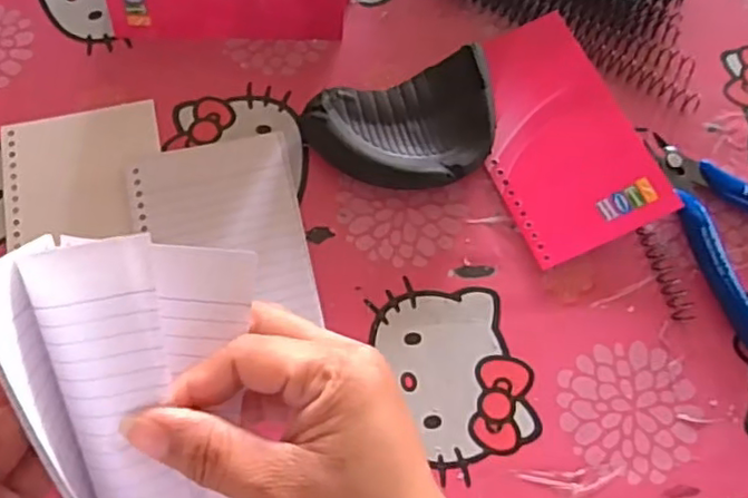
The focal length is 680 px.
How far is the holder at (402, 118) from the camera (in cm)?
35.8
